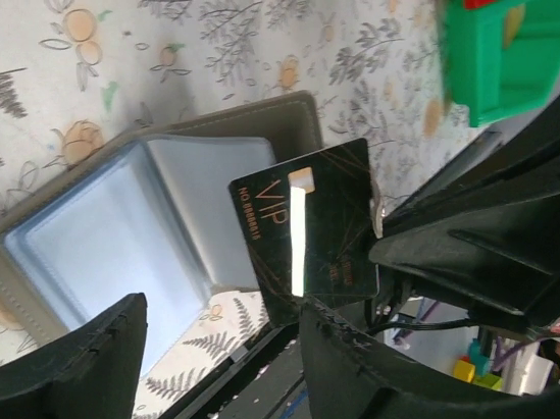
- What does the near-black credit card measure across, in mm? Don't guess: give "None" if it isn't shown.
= 54
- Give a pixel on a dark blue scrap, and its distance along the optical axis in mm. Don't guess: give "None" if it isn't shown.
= None
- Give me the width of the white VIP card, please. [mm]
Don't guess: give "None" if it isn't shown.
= None
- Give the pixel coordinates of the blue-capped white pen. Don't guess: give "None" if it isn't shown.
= None
